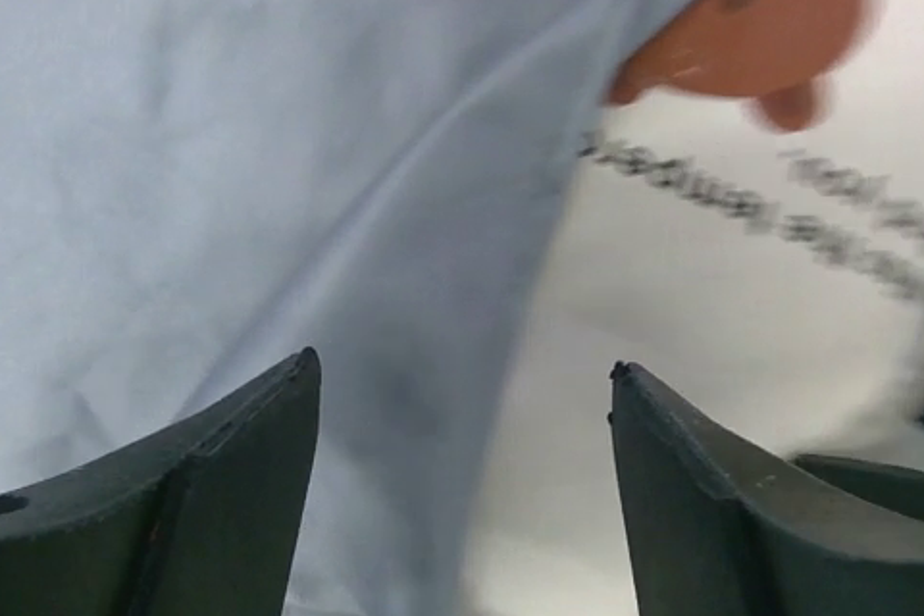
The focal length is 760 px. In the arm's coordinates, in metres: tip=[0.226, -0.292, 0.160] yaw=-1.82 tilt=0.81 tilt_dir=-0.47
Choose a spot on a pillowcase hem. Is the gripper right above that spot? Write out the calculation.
Pillowcase hem: at (462, 320)
Spot straight below the gripper: (430, 335)
Error right in the image ≈ 0.009 m
Error up in the image ≈ 0.003 m
Image right, in the arm's axes = (cos(yaw), sin(yaw)) = (cos(-1.82), sin(-1.82)) = (-0.247, -0.969)
Image up, in the arm's axes = (-sin(yaw), cos(yaw)) = (0.969, -0.247)
Move = error right * image right + error up * image up = 0.009 * (-0.247, -0.969) + 0.003 * (0.969, -0.247) = (0.001, -0.009) m
Target = tip + move = (0.226, -0.292) + (0.001, -0.009) = (0.227, -0.301) m
Length of the move = sqrt(0.001^2 + (-0.009)^2) = 0.009 m
Lined up (within 0.02 m)? 0.009 < 0.02, so yes
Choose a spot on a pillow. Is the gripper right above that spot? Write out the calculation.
Pillow: at (749, 303)
Spot straight below the gripper: (430, 335)
Error right in the image ≈ 0.091 m
Error up in the image ≈ 0.008 m
Image right, in the arm's axes = (cos(yaw), sin(yaw)) = (cos(-1.82), sin(-1.82)) = (-0.247, -0.969)
Image up, in the arm's axes = (-sin(yaw), cos(yaw)) = (0.969, -0.247)
Move = error right * image right + error up * image up = 0.091 * (-0.247, -0.969) + 0.008 * (0.969, -0.247) = (-0.015, -0.090) m
Target = tip + move = (0.226, -0.292) + (-0.015, -0.090) = (0.211, -0.382) m
Length of the move = sqrt((-0.015)^2 + (-0.090)^2) = 0.091 m
Lined up (within 0.02 m)? 0.091 >= 0.02, so no
